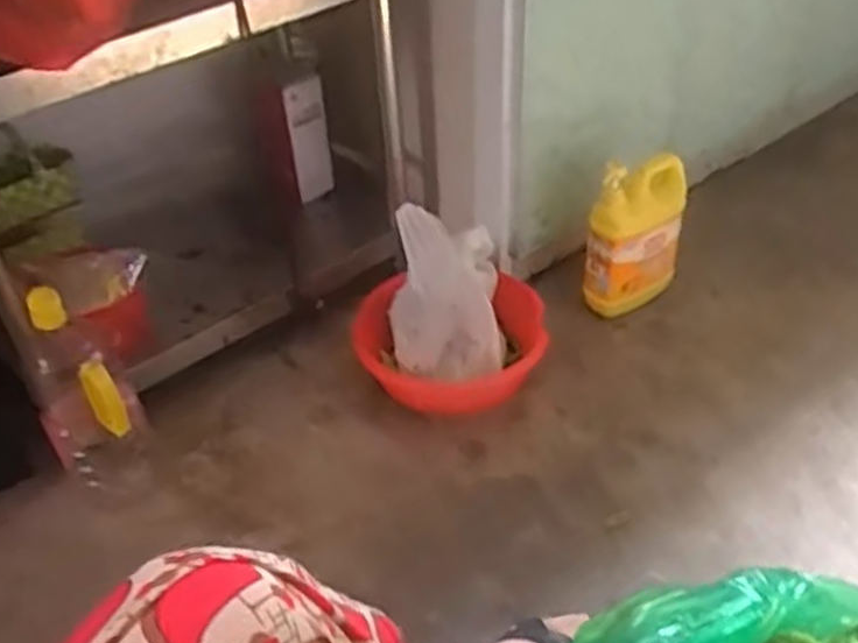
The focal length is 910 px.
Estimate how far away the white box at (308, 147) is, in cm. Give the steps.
Opposite edges: (300, 78), (317, 199)
Real size ≈ 18.4 cm
Size in the image = √((317 − 300)² + (199 − 78)²) = 122 px
Distance from the camera = focal length × real size / size in the image = 910 × 18.4 / 122 = 137.2 cm
